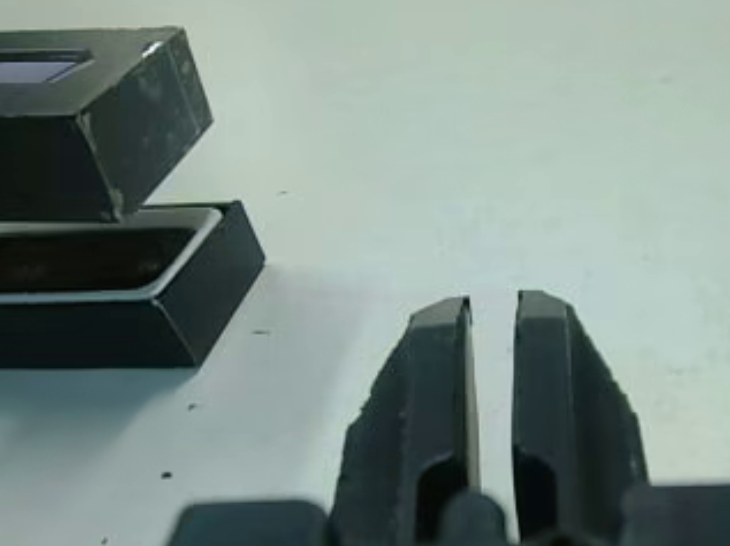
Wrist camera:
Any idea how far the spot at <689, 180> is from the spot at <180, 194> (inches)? About 7.1 inches apart.
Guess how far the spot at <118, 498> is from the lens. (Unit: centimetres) Estimated at 15.3 centimetres.
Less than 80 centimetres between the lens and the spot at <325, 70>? Yes
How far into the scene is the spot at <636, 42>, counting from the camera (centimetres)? I'd say 29.3 centimetres.
